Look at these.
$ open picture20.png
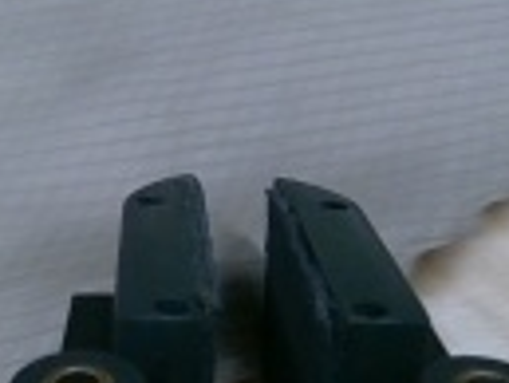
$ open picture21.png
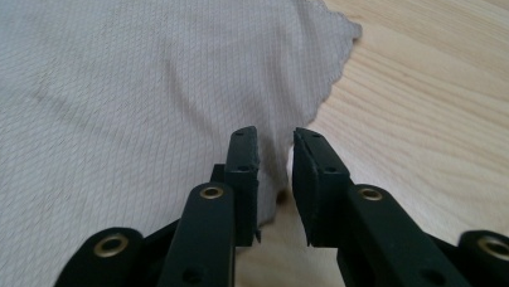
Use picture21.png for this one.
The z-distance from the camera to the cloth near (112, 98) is 12.9cm.
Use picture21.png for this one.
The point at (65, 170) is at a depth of 11.5cm.
